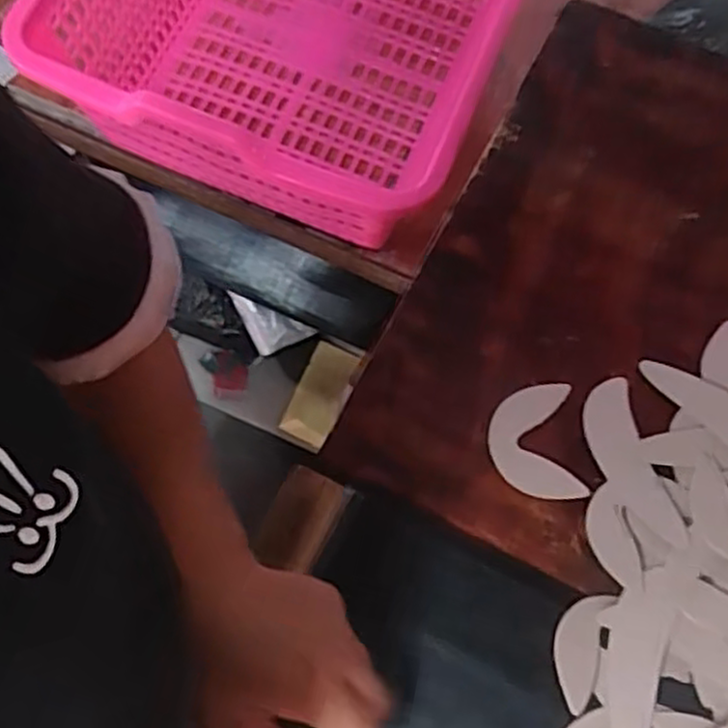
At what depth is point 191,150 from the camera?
0.657m

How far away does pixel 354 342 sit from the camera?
3.901 feet

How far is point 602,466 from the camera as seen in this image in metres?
0.459

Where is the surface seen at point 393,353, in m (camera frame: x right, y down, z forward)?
(0.019, -0.007, 0.491)

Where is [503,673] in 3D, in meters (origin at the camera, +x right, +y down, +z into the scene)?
(0.077, 0.170, 0.418)

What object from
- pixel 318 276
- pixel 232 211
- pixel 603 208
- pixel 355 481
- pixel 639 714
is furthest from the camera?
pixel 318 276

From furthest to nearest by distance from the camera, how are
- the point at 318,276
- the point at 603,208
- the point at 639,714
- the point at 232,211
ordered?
the point at 318,276 → the point at 232,211 → the point at 603,208 → the point at 639,714

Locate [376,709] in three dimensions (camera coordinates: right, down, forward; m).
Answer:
(0.006, 0.168, 0.369)

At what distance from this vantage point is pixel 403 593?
0.436 metres

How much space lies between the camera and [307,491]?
0.430 metres

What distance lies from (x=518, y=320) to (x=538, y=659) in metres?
0.208

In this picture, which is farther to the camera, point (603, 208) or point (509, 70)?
point (509, 70)

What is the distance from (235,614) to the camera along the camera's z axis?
1.202 feet

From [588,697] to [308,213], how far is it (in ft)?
1.508

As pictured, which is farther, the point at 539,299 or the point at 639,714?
the point at 539,299

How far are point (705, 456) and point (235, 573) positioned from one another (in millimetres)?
285

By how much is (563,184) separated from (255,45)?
440mm

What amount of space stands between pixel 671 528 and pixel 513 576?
3.76 inches

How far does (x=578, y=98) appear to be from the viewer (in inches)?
22.70

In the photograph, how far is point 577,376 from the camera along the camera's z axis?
479 millimetres

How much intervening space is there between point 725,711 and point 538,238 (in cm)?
30.3

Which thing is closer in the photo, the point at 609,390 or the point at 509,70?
the point at 609,390

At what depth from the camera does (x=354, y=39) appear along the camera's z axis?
816 mm
